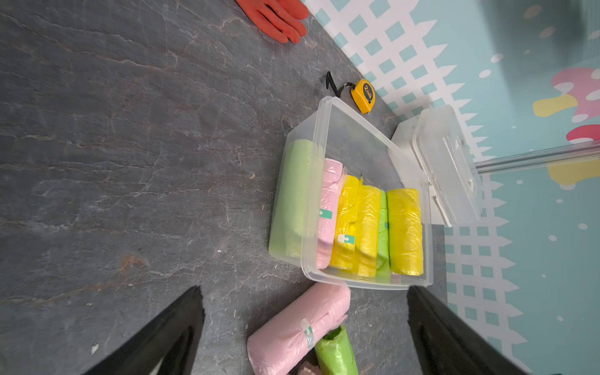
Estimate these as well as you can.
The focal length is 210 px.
From the fingertips, the distance to the yellow tape measure comes to 43.0 cm.
The yellow roll at (403, 205) lies ahead of the gripper tips, along the gripper axis, by 24.1 cm.
Measured from the fingertips in the gripper frame, the pink roll at (282, 341) lies 2.1 cm left, 14.6 cm down and 6.0 cm forward.
The along-axis distance from the fingertips to the teal sticker at (326, 214) works out to 16.6 cm.
The off-center distance of the teal sticker at (326, 214) from the gripper centerline is 3.1 cm right.
Aligning the TCP with the yellow roll at (403, 205) requires a shift to the right.
